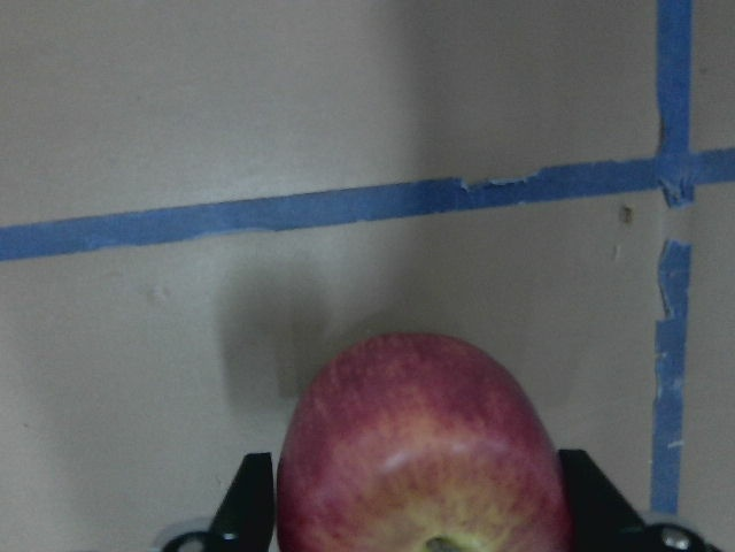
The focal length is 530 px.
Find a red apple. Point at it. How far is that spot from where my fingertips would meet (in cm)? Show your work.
Where the fingertips would meet: at (411, 469), depth ≈ 16.0 cm
Red apple: at (419, 449), depth ≈ 12.2 cm
Ahead = object depth − fingertip depth = 12.2 − 16.0 = -3.8 cm
Right of the fingertips ≈ -0.1 cm
Down from the fingertips ≈ -1.8 cm
Straight-line distance = √(ahead² + right² + down²) = √((-3.8)² + (-0.1)² + (-1.8)²) = 4.2 cm
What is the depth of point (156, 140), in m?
0.153
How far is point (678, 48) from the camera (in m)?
0.151
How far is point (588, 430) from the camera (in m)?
0.180
